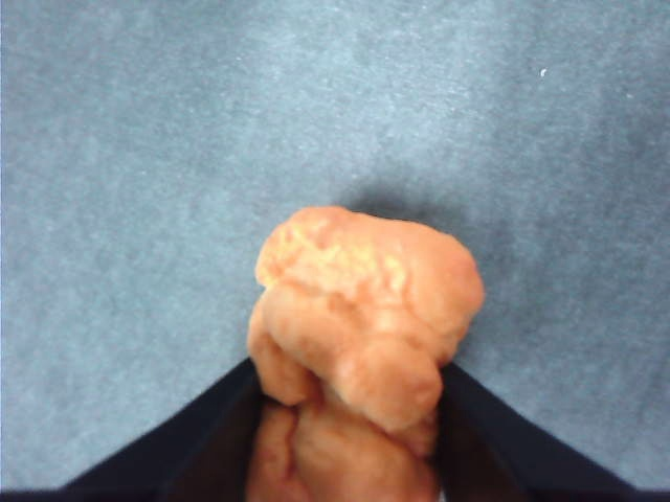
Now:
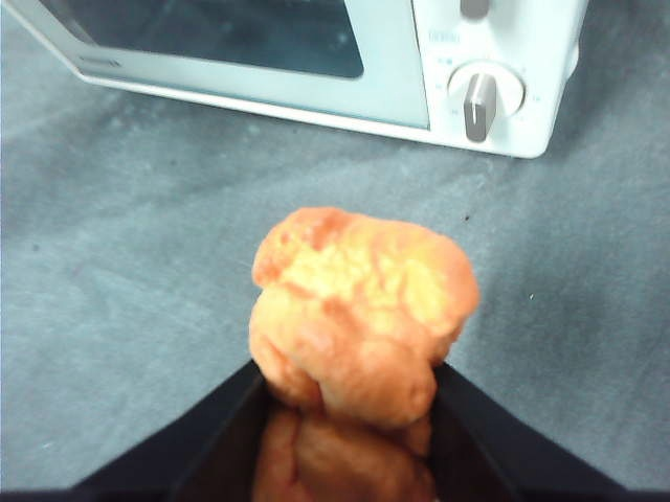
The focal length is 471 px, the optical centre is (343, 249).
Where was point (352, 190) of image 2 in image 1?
out of view
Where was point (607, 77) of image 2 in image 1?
out of view
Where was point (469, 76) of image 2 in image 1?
out of view
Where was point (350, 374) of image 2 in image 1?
moved
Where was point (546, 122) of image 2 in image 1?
out of view
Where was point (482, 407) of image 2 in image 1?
on the gripper
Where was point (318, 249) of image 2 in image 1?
moved
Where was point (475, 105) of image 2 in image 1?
out of view
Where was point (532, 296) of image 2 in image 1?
[546, 72]
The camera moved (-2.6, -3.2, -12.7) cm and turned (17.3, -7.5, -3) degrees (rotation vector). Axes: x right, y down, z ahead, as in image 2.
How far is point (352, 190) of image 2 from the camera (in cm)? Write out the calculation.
In image 1: out of view, so can't triangulate
Estimated depth ≈ 32.0 cm
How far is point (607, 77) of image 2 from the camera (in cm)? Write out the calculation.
In image 1: out of view, so can't triangulate
Estimated depth ≈ 30.6 cm
